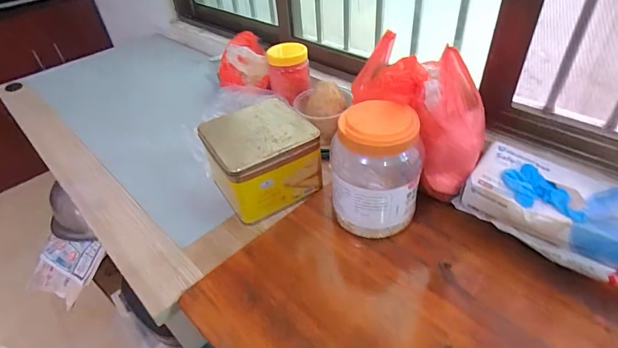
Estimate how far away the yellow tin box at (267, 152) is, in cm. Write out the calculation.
Edges: (210, 175), (320, 135)
Physical size ≈ 22.1 cm
Size in pixels = sqrt((320 - 210)^2 + (175 - 135)^2) = 117 px
Focal length ≈ 360 px
Distance from the camera = focal length * physical size / size in pixels = 360 * 22.1 / 117 = 68.0 cm
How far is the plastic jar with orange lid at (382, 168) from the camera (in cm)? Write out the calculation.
Edges: (376, 100), (376, 238)
Physical size ≈ 21.9 cm
Size in pixels = 238 - 100 = 138 px
Distance from the camera = focal length * physical size / size in pixels = 360 * 21.9 / 138 = 57.1 cm
